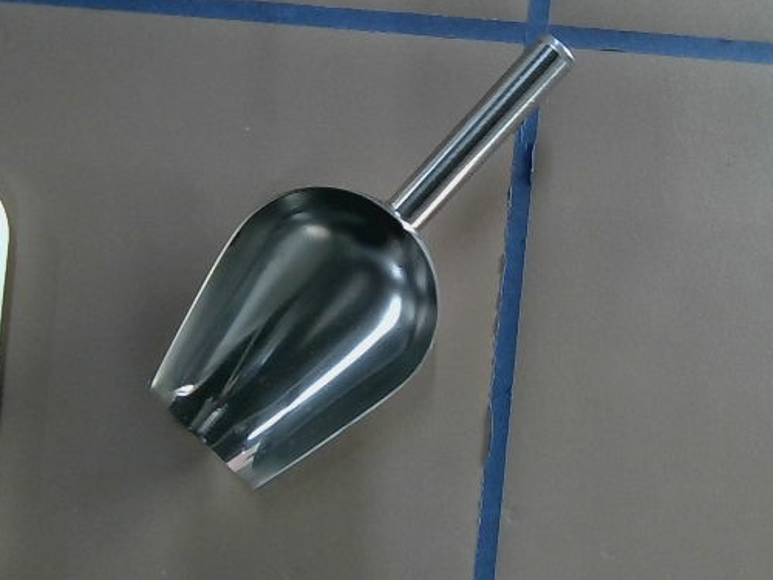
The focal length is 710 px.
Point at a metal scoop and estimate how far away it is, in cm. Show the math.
Position in the image: (311, 319)
Opposite edges: (193, 433), (571, 54)
Apparent size = √((571 - 193)² + (433 - 54)²) = 535 px
Real size ≈ 23.6 cm
Distance = focal length · real size / apparent size = 710 · 23.6 / 535 = 31.3 cm
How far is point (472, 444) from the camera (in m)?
0.341
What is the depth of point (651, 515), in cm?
33.8
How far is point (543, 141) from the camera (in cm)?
33.9
